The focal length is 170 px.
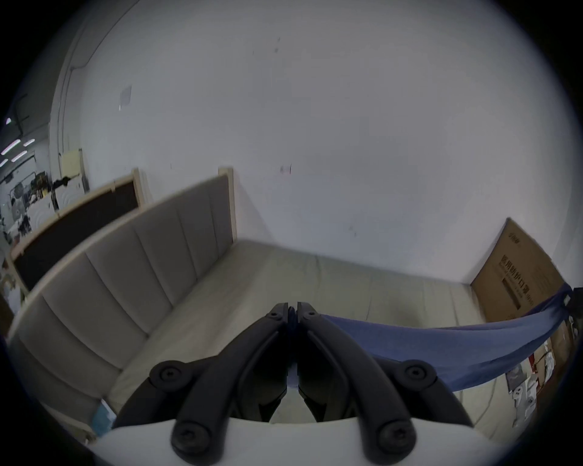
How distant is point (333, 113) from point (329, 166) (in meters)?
0.209

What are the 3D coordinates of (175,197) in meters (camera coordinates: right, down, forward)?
(-0.369, -0.118, 0.465)

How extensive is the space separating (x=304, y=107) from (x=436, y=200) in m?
0.659

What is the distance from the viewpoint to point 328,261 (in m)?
0.802

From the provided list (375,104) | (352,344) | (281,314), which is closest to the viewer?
(352,344)

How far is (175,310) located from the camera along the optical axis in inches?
18.88

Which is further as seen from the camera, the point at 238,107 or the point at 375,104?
the point at 238,107

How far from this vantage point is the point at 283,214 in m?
0.792

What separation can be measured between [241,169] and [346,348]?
792mm

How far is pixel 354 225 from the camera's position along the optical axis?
727 mm

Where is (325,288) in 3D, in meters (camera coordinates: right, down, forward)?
(0.135, 0.214, 0.651)

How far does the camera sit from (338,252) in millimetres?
814

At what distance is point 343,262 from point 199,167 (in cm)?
86.8

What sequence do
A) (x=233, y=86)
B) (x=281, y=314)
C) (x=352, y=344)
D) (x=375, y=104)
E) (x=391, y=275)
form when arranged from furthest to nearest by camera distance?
(x=391, y=275)
(x=233, y=86)
(x=375, y=104)
(x=281, y=314)
(x=352, y=344)

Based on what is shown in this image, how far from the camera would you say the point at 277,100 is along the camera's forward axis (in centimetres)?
54.3

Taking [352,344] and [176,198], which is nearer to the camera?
[352,344]

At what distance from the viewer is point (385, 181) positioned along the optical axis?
0.598 metres

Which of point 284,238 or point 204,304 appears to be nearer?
point 204,304

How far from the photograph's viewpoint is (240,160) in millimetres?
709

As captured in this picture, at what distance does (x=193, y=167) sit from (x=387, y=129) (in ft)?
3.022

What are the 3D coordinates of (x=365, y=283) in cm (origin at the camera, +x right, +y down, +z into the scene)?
(31.7, 21.5, 68.1)

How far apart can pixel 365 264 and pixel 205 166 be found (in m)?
0.935

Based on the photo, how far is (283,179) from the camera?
0.709 metres
